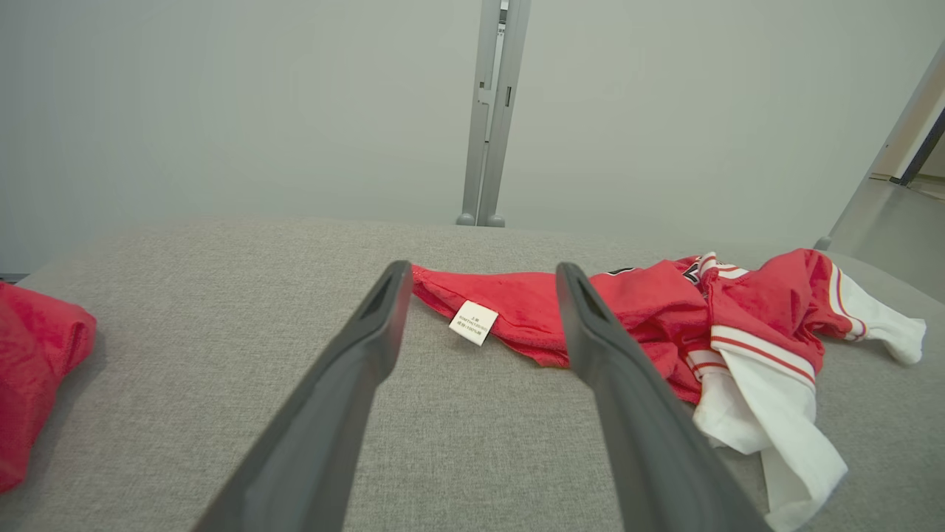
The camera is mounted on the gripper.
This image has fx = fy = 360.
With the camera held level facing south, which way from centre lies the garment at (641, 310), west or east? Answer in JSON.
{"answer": "west"}

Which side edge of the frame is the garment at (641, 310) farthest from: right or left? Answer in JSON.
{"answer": "left"}

